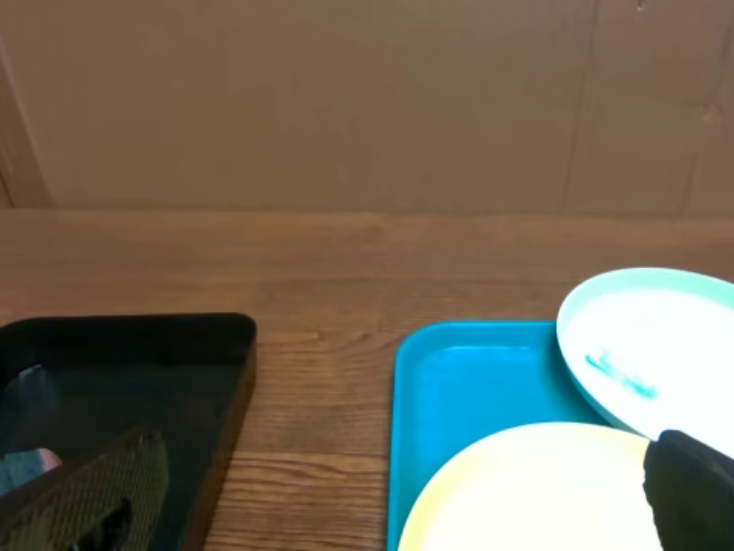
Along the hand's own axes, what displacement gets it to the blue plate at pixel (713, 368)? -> 8.6 in right / 5.6 in down / 8.6 in forward
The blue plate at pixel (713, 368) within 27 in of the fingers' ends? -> yes
